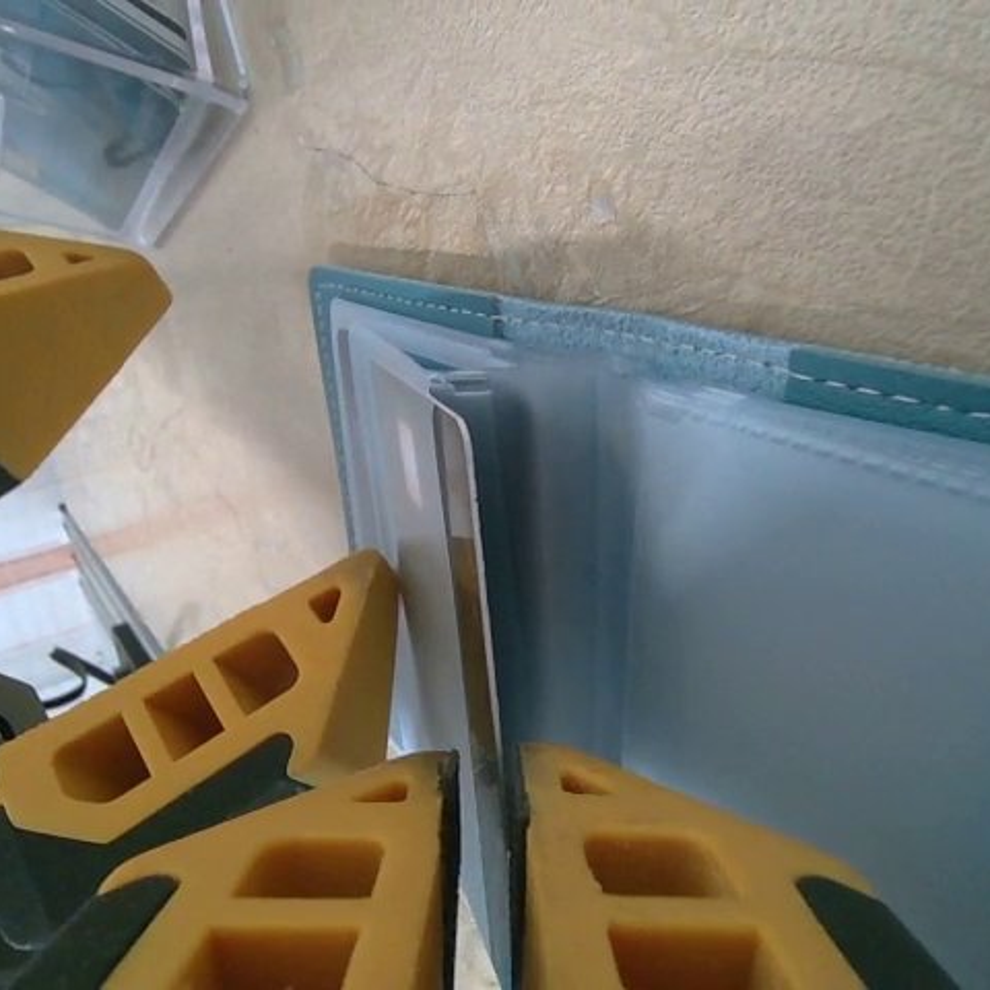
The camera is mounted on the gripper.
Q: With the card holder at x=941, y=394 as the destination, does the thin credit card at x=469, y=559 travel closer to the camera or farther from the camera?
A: Closer.
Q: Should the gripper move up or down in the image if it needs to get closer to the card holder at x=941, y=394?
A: Up.
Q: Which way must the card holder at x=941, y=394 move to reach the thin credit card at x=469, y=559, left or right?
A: Left.
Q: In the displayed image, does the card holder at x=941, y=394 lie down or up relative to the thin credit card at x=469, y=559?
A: Up.
